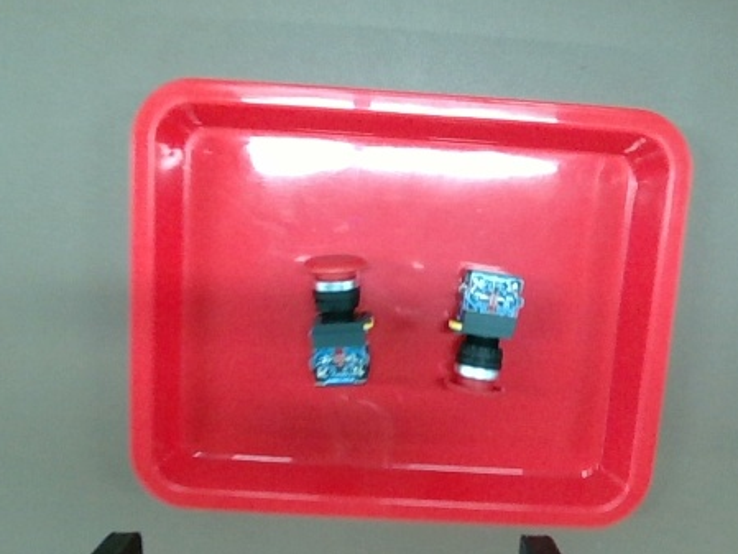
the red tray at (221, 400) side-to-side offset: 90 mm left
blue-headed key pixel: no blue-headed key in this image
